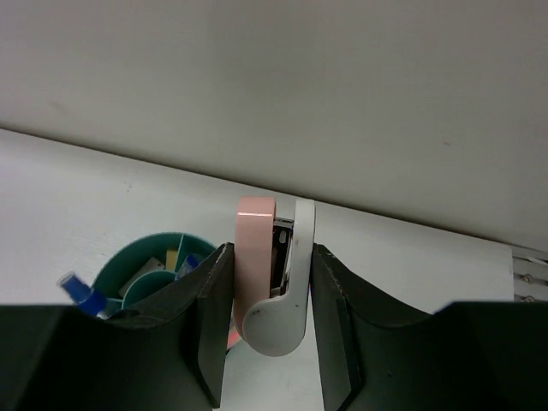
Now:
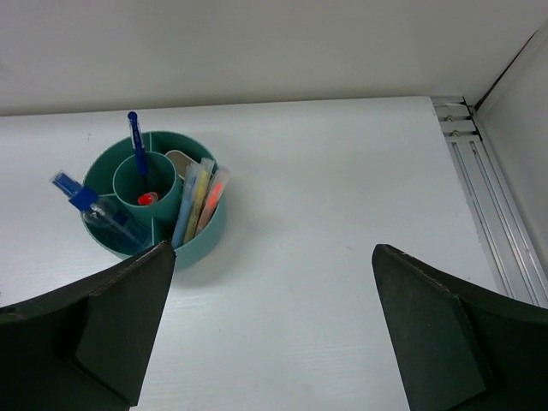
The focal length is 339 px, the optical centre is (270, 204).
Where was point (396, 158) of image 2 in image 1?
hidden
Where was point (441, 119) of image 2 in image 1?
[517, 276]
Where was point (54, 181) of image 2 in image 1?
[62, 285]
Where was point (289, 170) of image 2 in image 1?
hidden
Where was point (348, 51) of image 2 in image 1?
[432, 188]
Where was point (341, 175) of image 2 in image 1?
hidden
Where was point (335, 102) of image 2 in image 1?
[399, 223]
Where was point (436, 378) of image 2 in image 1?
on the gripper
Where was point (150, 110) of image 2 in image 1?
[198, 175]
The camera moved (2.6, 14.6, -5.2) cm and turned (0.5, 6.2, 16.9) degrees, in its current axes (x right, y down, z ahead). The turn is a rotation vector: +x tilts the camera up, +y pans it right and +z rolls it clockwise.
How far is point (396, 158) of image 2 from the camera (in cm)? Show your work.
Same point in image 1: hidden, so can't triangulate
Estimated depth ≈ 49.3 cm
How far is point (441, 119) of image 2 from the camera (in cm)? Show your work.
Same point in image 1: (517, 276)
Lens distortion: small
Without the rotation = (517, 276) rotated by (-0.5, -6.2, -16.9) degrees = (475, 209)
Disparity in y = 209 - 119 = 90 px
Pixels from centre = 209 - 204 = 5 px
Depth = (focal length · move down - pixels from centre · move ahead) / disparity = (339 · 14.6 - 5 · (-5.2)) / 90 = (4949.4 - (-26)) / 90 = 4975.4 / 90 = 55.3 cm
